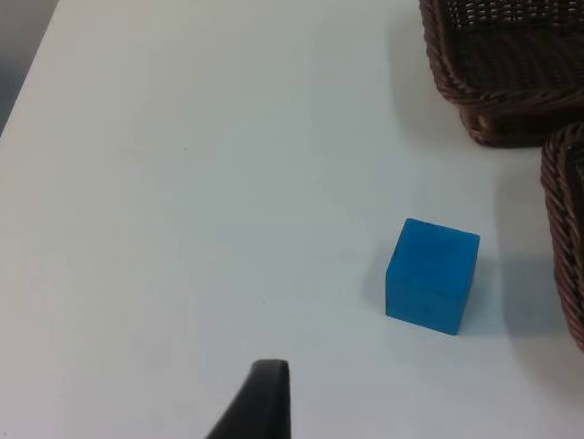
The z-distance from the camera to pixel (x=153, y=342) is 45.5 cm.
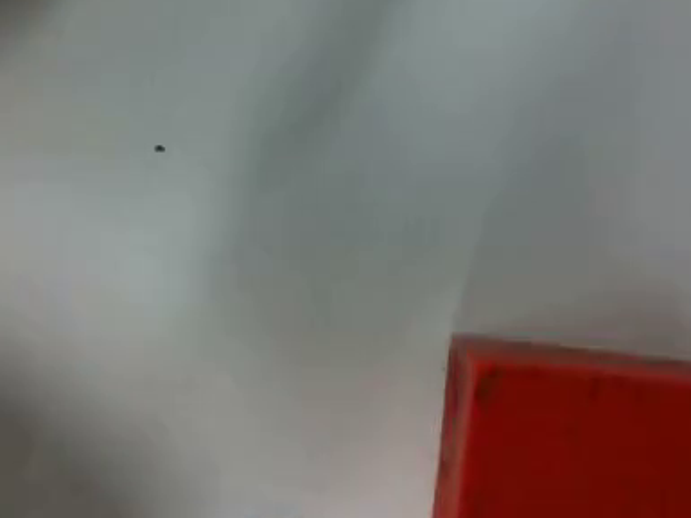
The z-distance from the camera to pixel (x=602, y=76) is 19.5 cm.
